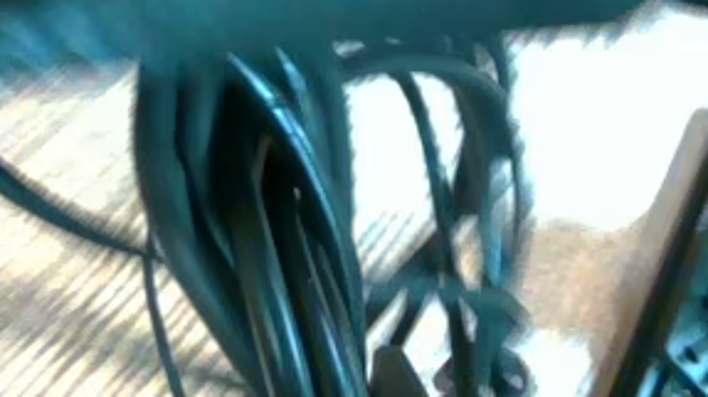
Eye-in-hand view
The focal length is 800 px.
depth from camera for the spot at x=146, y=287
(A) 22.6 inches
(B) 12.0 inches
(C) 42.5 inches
(B) 12.0 inches

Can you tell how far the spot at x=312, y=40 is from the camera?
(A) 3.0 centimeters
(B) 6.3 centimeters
(B) 6.3 centimeters

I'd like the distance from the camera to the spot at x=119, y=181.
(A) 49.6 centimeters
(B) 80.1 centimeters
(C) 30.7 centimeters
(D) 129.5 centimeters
(C) 30.7 centimeters

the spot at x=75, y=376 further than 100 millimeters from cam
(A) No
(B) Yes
(B) Yes

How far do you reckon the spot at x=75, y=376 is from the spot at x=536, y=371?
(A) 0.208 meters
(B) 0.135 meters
(A) 0.208 meters

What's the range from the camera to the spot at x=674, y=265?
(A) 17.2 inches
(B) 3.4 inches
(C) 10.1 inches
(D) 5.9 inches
(A) 17.2 inches

